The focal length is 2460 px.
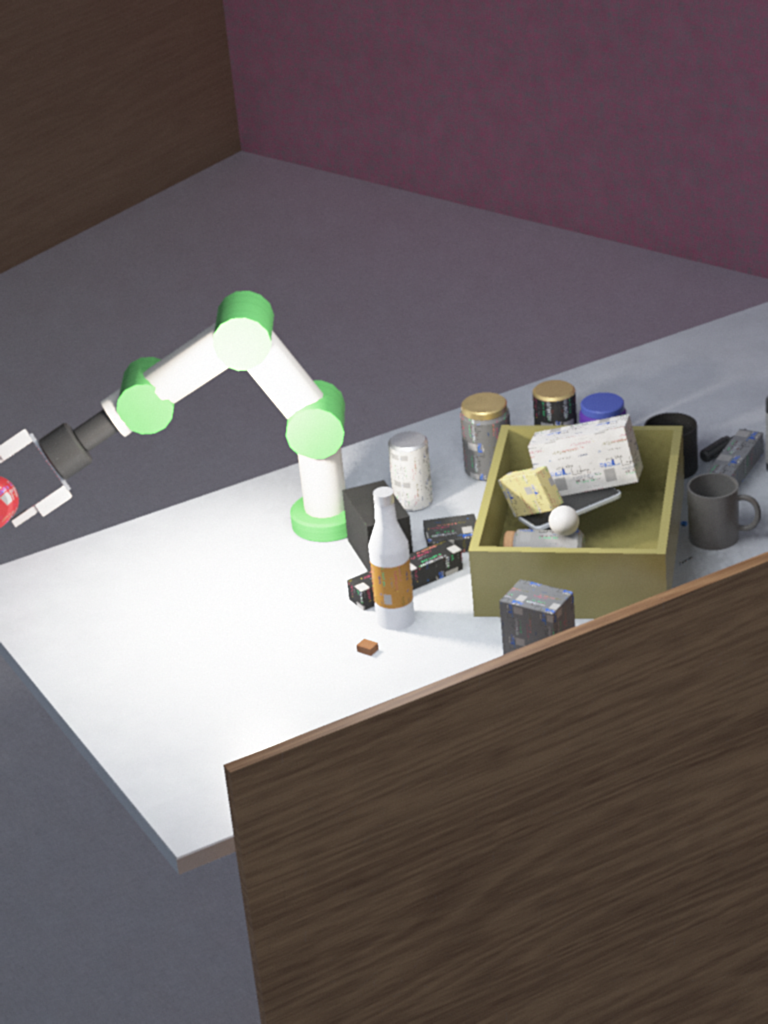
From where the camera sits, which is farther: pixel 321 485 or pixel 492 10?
pixel 492 10

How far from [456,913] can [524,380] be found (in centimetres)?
336.0

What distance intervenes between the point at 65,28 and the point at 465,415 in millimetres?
3616

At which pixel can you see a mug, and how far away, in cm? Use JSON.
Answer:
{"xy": [716, 511], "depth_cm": 388.5}

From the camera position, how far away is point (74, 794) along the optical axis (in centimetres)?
508.2

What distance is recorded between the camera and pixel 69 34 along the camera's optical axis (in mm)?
7350

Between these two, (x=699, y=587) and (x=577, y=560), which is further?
(x=577, y=560)

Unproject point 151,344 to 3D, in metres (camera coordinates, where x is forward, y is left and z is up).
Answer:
(6.885, 0.652, 0.470)

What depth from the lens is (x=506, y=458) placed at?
4059 mm

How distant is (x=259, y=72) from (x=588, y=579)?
4443mm

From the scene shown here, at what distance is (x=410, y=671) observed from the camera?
370.0 cm

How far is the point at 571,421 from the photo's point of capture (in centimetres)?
421.2

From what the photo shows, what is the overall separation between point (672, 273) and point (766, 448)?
2949mm

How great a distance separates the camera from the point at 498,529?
13.046ft

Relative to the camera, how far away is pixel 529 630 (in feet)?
11.669

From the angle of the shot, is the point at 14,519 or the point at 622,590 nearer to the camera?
the point at 622,590

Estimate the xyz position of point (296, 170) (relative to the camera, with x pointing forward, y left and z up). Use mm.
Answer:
(7895, 281, 1098)

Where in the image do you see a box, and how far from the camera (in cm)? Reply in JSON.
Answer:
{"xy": [588, 455], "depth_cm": 395.1}

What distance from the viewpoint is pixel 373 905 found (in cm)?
319.2
